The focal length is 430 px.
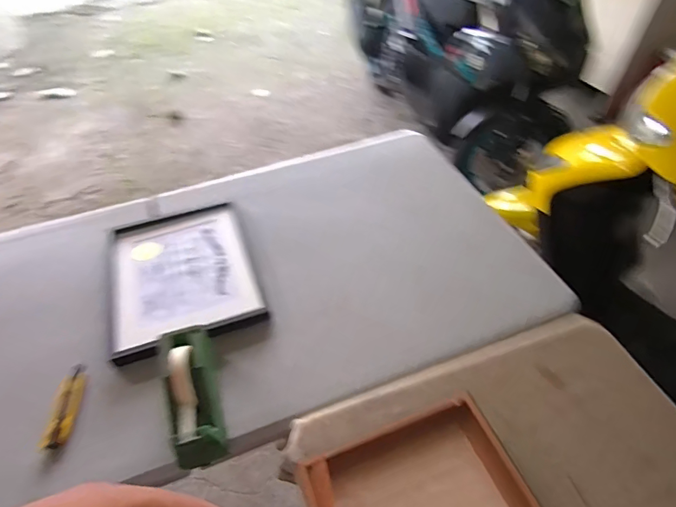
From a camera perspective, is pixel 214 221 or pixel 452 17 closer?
pixel 214 221

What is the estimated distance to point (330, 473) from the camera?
0.61 metres

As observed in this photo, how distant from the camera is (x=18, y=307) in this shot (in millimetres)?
1162

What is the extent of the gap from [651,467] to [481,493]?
10.59 inches

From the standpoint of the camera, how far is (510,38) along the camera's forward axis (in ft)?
5.80

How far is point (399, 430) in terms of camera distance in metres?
0.67

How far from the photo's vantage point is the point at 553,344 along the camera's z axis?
0.79m

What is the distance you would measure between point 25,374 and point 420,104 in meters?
2.13

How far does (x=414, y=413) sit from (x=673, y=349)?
4.224ft

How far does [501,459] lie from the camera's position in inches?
24.92

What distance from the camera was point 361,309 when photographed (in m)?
0.89

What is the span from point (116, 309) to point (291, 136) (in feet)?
7.01

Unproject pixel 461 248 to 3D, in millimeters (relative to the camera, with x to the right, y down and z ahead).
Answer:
(270, -10, 935)

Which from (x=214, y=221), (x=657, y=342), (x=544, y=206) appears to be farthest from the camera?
(x=657, y=342)

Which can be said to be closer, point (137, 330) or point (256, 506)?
point (137, 330)

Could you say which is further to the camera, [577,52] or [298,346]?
[577,52]

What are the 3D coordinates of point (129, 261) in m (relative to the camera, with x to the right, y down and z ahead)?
(-0.459, 0.018, 0.942)

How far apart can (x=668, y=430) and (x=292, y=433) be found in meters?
0.59

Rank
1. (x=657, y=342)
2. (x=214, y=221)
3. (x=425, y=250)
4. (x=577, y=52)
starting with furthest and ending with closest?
(x=577, y=52), (x=657, y=342), (x=214, y=221), (x=425, y=250)

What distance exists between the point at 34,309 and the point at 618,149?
1.73 m

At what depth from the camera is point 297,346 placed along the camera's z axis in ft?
2.74

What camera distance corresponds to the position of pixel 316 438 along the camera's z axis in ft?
2.24

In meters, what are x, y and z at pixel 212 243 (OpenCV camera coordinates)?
(-0.292, -0.023, 0.993)
